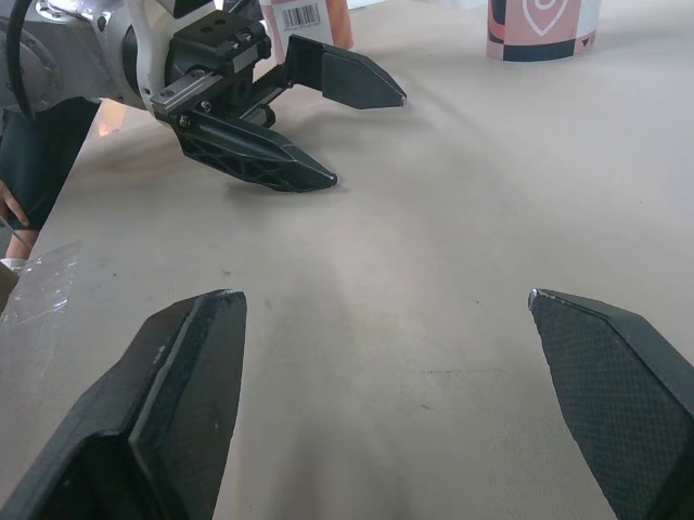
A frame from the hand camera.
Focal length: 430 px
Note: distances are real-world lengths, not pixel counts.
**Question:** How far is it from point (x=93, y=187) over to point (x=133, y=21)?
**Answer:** It comes to 9.3 centimetres.

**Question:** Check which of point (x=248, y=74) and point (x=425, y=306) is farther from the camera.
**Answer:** Point (x=248, y=74) lies farther out.

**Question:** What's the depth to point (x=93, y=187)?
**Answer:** Its depth is about 23.2 centimetres.

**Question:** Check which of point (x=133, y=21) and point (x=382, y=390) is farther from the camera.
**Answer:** It would be point (x=133, y=21).

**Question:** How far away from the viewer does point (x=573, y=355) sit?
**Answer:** About 8.4 centimetres from the camera.

